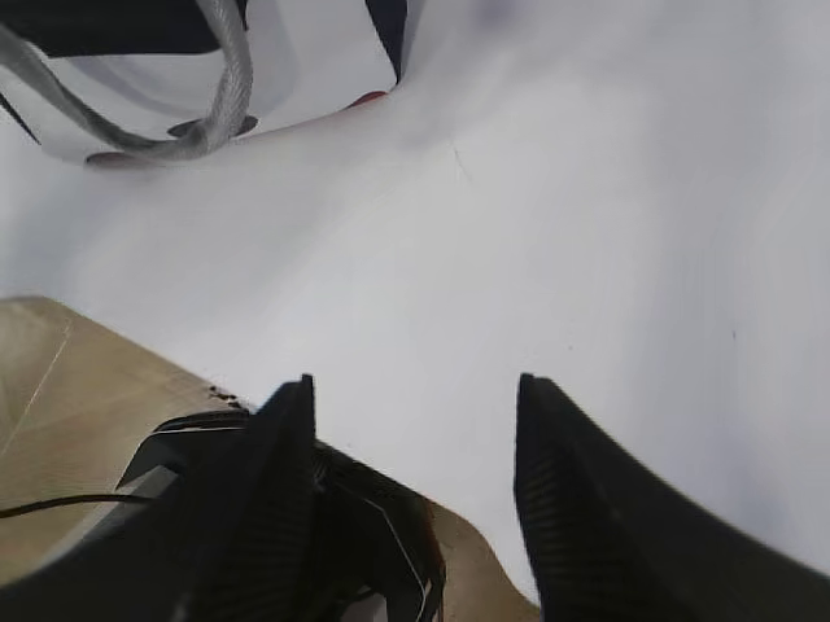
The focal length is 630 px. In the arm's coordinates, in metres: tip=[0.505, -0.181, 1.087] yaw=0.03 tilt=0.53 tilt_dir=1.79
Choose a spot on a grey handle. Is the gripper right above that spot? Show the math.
Grey handle: pixel (209, 135)
Going straight down, the gripper lands at: (453, 367)
Offset right in the picture: about -0.120 m
Offset up in the picture: about 0.123 m
Picture right, in the arm's axes = (cos(yaw), sin(yaw)) = (cos(0.03), sin(0.03)) = (1.000, 0.030)
Picture up, in the arm's axes = (-sin(yaw), cos(yaw)) = (-0.030, 1.000)
Move = offset right * picture right + offset up * picture up = -0.120 * (1.000, 0.030) + 0.123 * (-0.030, 1.000) = (-0.124, 0.119) m
New position = tip + move = (0.505, -0.181) + (-0.124, 0.119) = (0.381, -0.062) m
Length of the move = sqrt((-0.124)^2 + 0.119^2) = 0.172 m
Lined up (within 0.02 m)? 0.172 >= 0.02, so no
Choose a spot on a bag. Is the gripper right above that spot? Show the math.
Bag: pixel (91, 68)
Going straight down, the gripper lands at: (453, 367)
Offset right in the picture: about -0.166 m
Offset up in the picture: about 0.147 m
Picture right, in the arm's axes = (cos(yaw), sin(yaw)) = (cos(0.03), sin(0.03)) = (1.000, 0.030)
Picture up, in the arm's axes = (-sin(yaw), cos(yaw)) = (-0.030, 1.000)
Move = offset right * picture right + offset up * picture up = -0.166 * (1.000, 0.030) + 0.147 * (-0.030, 1.000) = (-0.170, 0.142) m
New position = tip + move = (0.505, -0.181) + (-0.170, 0.142) = (0.335, -0.039) m
Length of the move = sqrt((-0.170)^2 + 0.142^2) = 0.222 m
Lined up (within 0.02 m)? 0.222 >= 0.02, so no
